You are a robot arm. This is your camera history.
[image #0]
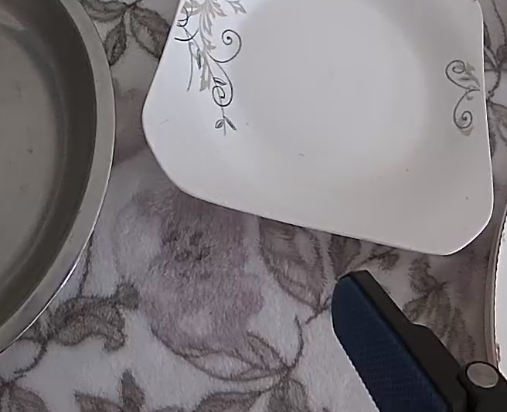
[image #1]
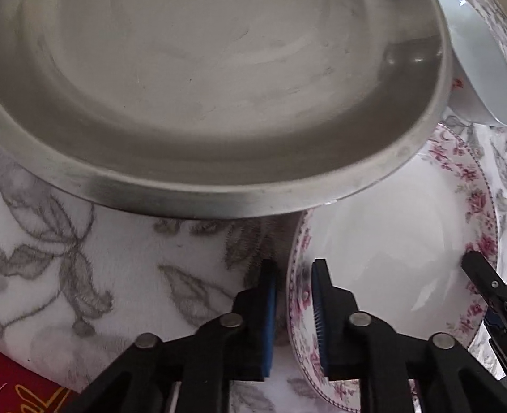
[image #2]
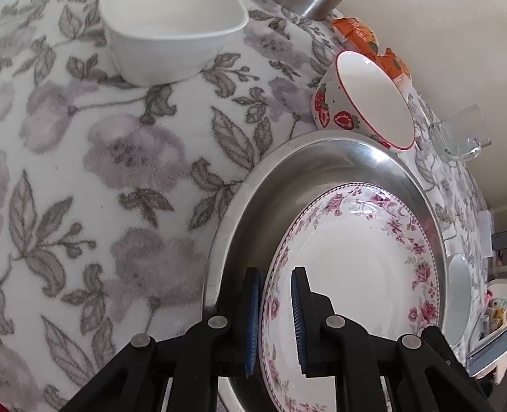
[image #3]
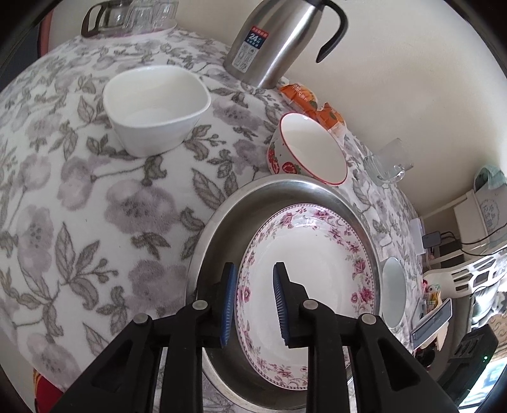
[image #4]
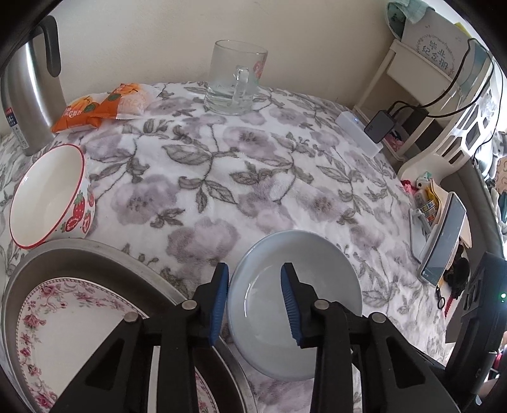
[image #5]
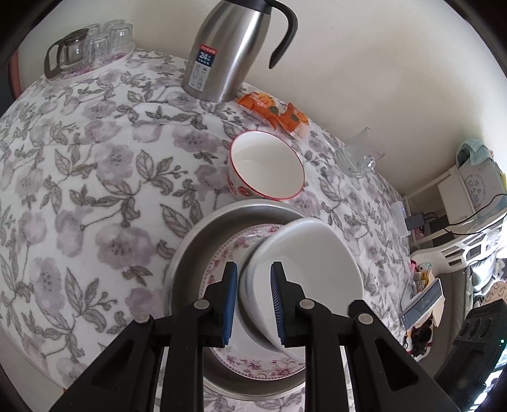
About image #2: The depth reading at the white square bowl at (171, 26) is 190 mm.
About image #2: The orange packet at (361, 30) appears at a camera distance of 283 mm.
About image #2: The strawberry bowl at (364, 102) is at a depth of 253 mm.
